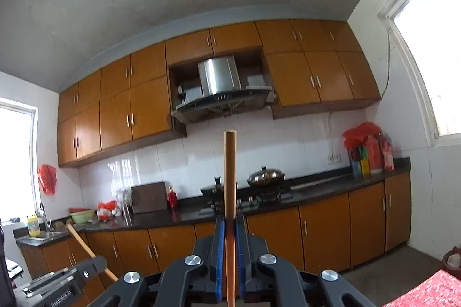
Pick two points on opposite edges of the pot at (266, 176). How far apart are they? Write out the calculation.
True span ≈ 28.2 cm
Edge pixels: (248, 178), (284, 173)
Span in the image = √((284 − 248)² + (178 − 173)²) = 36 px
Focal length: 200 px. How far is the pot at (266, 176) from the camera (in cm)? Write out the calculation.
Distance = focal length × true span / span in the image = 200 × 28.2 / 36 = 156.7 cm
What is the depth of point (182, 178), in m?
1.90
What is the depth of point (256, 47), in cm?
149.8
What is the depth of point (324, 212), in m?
1.26
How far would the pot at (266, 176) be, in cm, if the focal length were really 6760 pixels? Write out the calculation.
Distance = focal length × true span / span in the image = 6760 × 28.2 / 36 = 5295.3 cm
